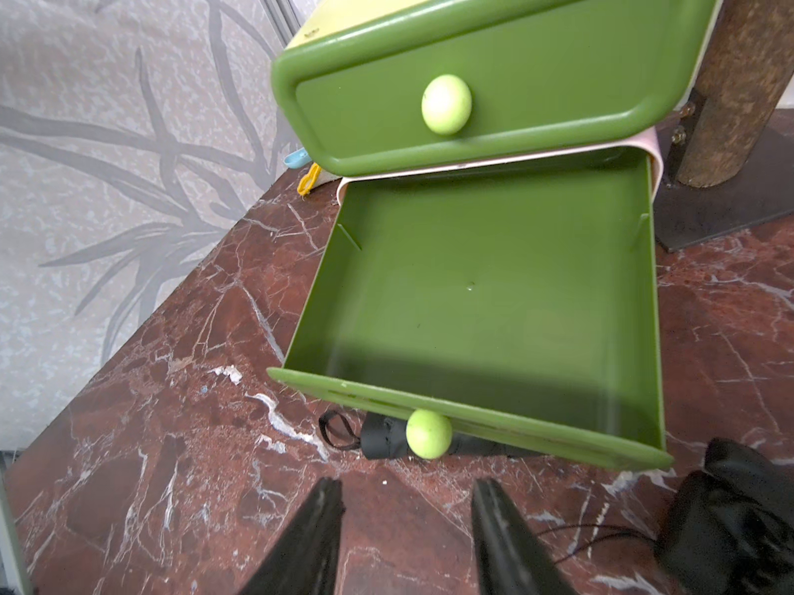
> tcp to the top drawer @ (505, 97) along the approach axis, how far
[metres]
About 0.121 metres.
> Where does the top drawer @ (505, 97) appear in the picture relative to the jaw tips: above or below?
Above.
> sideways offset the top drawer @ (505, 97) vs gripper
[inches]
1.8 inches right.
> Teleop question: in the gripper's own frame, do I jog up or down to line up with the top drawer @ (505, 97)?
Up.
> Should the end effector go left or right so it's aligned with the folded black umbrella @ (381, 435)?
Left.
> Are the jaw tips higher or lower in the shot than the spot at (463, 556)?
Higher.
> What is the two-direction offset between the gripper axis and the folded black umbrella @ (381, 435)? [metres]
0.018 metres left and 0.097 metres down.
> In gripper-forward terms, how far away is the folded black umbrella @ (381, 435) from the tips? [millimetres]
About 109 millimetres.
